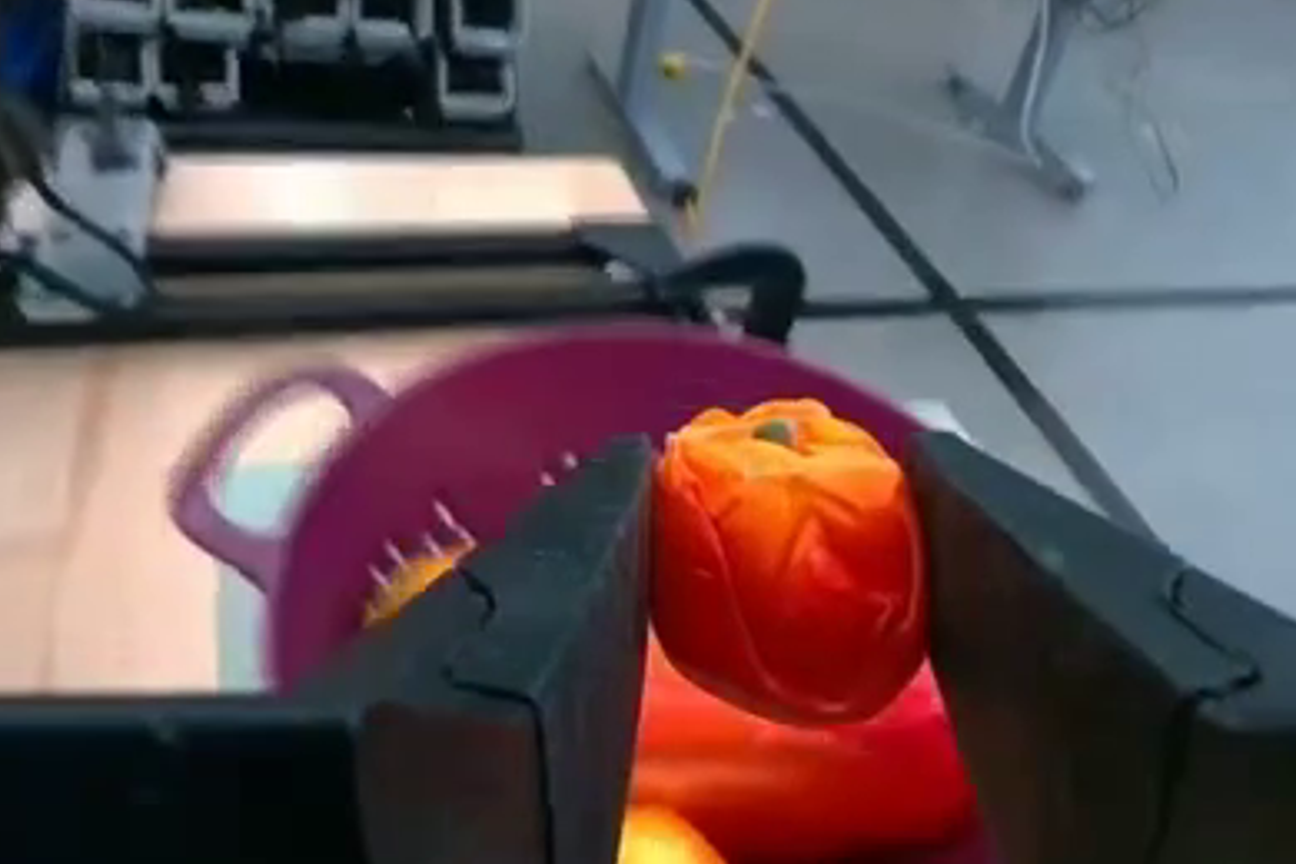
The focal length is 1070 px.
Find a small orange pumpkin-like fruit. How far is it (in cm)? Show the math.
Position in the image: (785, 540)
Edges: (787, 403), (787, 719)
Span in pixels = 719 − 403 = 316 px
Physical span ≈ 2.8 cm
Distance = focal length × physical span ÷ span in pixels = 1070 × 2.8 ÷ 316 = 9.5 cm
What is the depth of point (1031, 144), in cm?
285.4
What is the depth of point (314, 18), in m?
2.062
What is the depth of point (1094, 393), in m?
2.122
